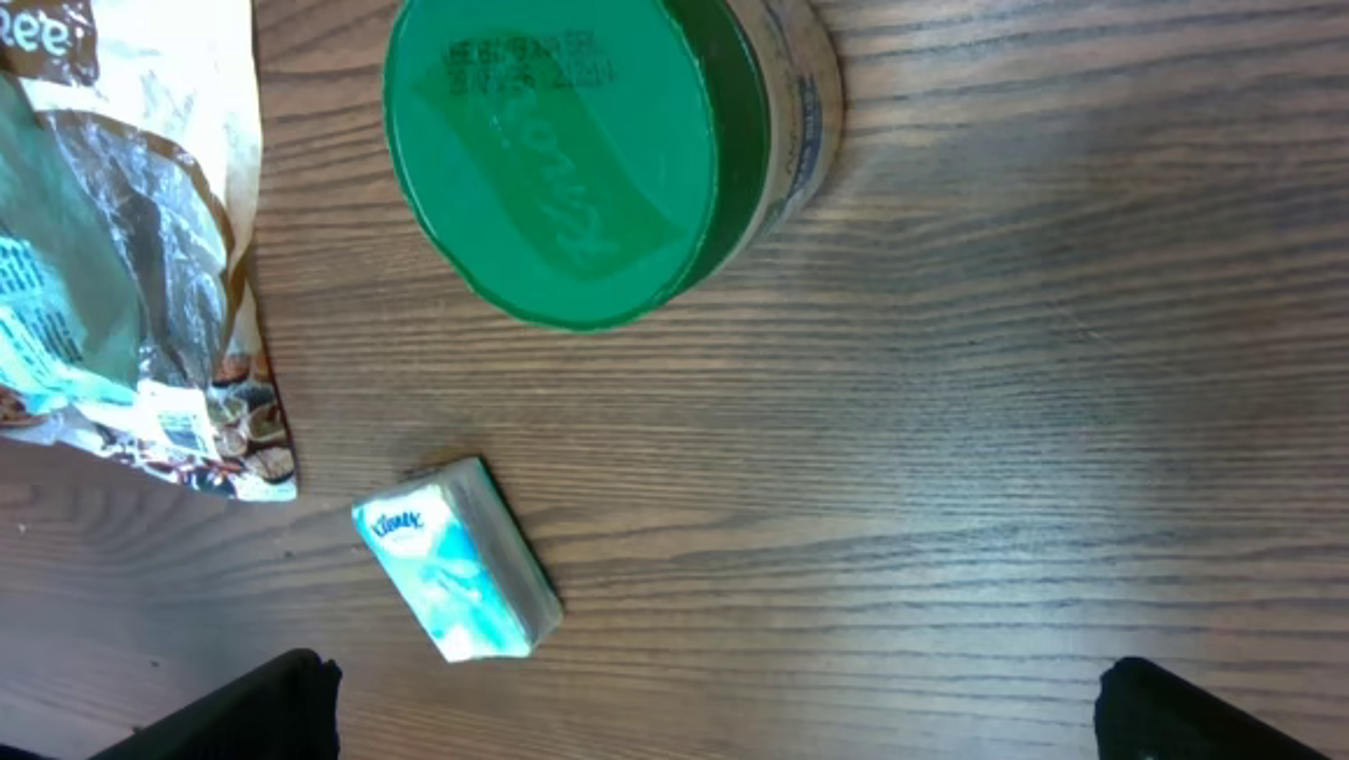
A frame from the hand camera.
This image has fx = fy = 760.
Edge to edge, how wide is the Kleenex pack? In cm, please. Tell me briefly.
5.2 cm
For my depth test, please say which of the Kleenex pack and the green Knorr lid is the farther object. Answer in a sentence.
I'd go with the Kleenex pack.
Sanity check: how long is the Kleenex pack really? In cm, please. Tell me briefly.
About 7.6 cm.
